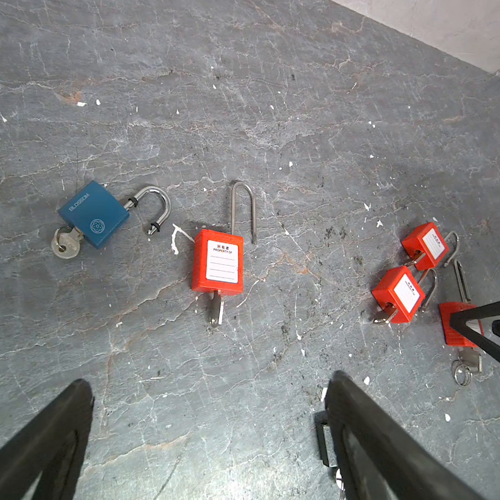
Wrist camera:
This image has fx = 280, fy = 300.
Prompt: Is the lock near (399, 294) to the right of the padlock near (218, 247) or to the left of it, in the image?
Response: right

Prompt: Does 9.7 centimetres of forward motion undershoot the lock, in terms of where the gripper's fingertips end up?
Response: yes

